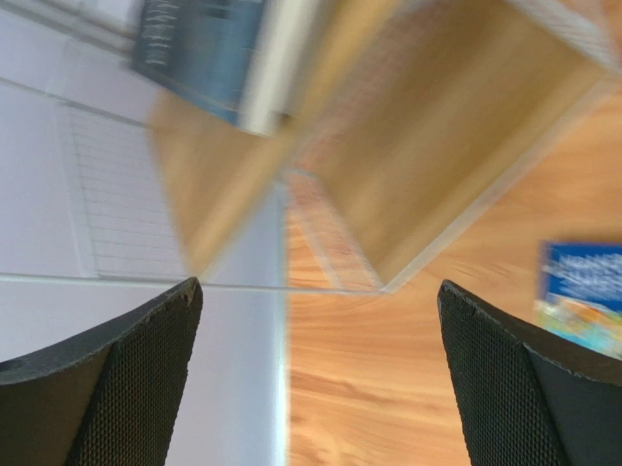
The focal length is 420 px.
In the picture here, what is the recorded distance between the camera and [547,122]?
1.233 feet

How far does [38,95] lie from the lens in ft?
1.549

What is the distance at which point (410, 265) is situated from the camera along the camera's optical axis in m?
0.462

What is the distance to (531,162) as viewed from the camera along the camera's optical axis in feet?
1.250

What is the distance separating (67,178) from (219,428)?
0.363 m

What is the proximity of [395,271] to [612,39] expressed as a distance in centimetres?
29.1

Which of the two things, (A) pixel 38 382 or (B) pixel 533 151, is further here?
(B) pixel 533 151

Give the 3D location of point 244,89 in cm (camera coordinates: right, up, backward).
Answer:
(-3.7, 8.1, -23.8)

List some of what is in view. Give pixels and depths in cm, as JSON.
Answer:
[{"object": "blurred shelf", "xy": [446, 127], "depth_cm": 43.7}, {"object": "dark book", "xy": [192, 48], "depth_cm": 27.3}]

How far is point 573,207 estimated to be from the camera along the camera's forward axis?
35.4cm

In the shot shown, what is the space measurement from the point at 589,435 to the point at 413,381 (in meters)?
0.407

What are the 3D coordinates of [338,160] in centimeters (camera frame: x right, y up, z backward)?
(3.6, 9.4, -54.4)

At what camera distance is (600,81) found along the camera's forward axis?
34.9 centimetres

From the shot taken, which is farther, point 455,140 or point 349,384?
point 349,384

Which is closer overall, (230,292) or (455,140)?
(455,140)

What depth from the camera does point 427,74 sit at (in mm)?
462

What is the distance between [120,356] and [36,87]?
50.2cm

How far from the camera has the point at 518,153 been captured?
38.3 centimetres
